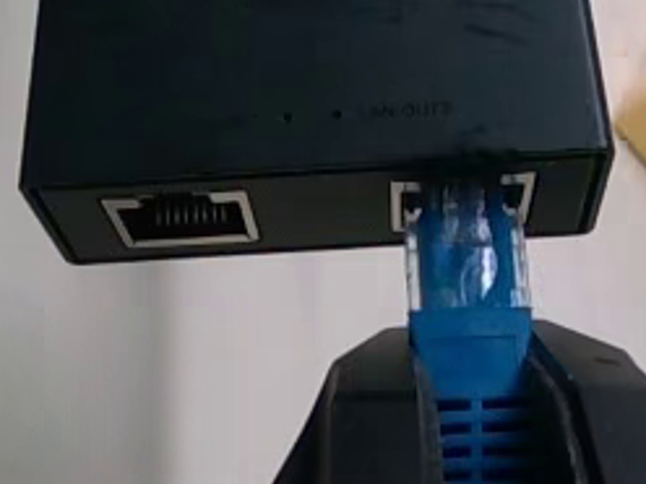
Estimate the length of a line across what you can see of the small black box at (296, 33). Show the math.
True span ≈ 6.1 cm
Edges: (37, 49), (586, 16)
Apparent span = √((586 - 37)² + (49 - 16)²) = 550 px
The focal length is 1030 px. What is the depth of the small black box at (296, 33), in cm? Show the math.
Distance from the camera = focal length × true span / apparent span = 1030 × 6.1 / 550 = 11.4 cm
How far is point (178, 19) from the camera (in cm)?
11.4
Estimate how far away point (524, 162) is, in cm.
10.4
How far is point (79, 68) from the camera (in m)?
0.112
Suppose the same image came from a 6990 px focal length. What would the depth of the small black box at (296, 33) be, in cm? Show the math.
Distance from the camera = focal length × true span / apparent span = 6990 × 6.1 / 550 = 77.5 cm
